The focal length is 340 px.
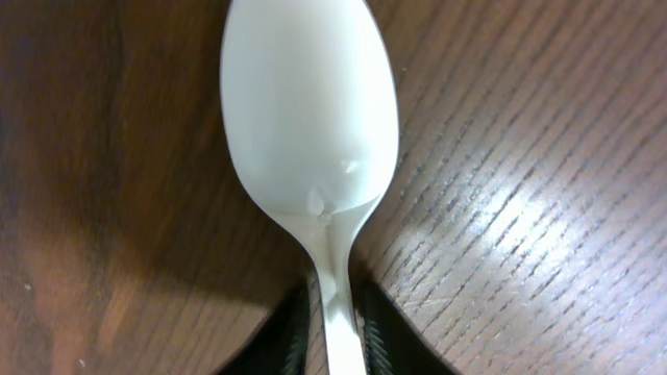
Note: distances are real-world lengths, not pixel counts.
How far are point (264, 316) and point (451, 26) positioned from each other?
0.089m

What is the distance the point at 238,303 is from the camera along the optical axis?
9.7cm

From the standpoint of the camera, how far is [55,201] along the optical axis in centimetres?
8.6

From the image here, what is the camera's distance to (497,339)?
100 mm

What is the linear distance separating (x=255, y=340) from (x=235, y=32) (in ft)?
0.199

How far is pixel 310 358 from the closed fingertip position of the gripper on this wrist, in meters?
0.022

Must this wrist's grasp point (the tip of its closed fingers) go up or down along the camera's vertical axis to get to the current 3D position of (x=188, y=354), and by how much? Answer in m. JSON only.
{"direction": "down", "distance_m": 0.018}

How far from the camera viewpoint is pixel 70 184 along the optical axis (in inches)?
3.30

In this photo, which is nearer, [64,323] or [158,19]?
[158,19]

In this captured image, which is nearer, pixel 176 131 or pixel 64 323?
pixel 176 131

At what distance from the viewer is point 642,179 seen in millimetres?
81

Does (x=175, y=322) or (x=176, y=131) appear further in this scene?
(x=175, y=322)

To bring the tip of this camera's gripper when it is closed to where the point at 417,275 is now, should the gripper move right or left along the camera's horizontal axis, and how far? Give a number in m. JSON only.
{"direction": "right", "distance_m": 0.024}

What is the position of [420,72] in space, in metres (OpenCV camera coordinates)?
(0.019, -0.024, 0.072)

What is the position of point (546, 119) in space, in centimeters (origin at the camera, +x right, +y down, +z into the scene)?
(4.9, -1.5, 7.6)

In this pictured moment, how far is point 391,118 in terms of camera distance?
2.92 inches

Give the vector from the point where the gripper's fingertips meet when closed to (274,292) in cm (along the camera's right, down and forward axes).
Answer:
(-1.6, -0.5, 0.0)

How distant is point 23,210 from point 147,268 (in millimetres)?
34

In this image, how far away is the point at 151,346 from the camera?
10.4cm

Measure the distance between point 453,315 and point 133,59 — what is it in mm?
104

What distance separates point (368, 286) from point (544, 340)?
0.059 meters

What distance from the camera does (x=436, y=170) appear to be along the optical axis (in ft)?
0.265

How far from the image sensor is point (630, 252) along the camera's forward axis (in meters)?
0.088

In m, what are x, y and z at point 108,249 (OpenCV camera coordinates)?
(-0.060, 0.017, 0.091)

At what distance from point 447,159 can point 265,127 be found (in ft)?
0.141
